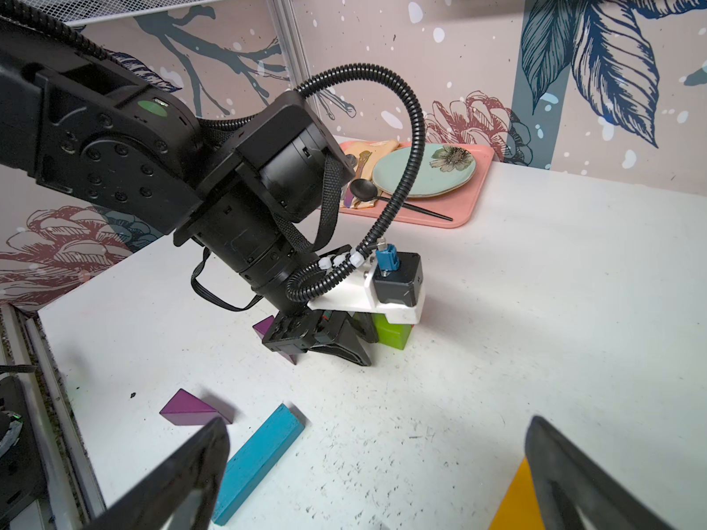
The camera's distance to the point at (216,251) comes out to 233 mm.
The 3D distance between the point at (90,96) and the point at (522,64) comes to 586 mm.
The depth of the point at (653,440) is 221 mm.
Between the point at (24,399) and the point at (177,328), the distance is 179 mm.
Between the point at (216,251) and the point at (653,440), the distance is 372 mm.
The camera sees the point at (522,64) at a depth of 486 mm.
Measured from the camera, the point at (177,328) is 432 mm away.
